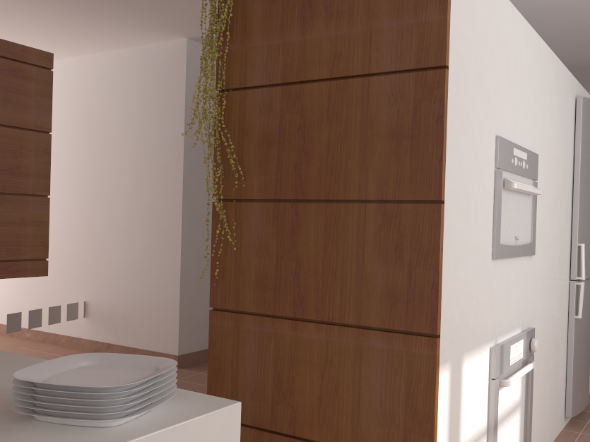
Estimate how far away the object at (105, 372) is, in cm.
105.2
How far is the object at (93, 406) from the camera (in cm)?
105.3
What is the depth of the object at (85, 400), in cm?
105.3
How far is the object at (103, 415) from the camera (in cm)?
105.3
